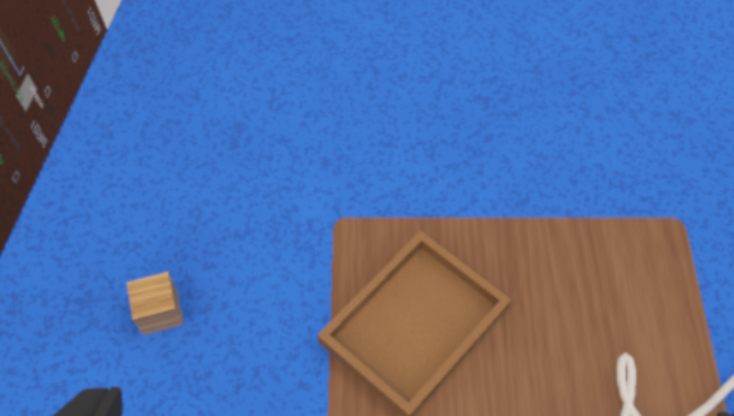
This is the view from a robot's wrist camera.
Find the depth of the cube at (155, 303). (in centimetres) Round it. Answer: 44
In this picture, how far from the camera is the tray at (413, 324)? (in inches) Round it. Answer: 18
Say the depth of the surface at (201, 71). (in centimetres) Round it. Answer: 55
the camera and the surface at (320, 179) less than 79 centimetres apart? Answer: yes
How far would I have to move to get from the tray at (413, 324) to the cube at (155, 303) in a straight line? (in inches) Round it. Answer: 6
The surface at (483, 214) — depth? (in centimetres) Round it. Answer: 49
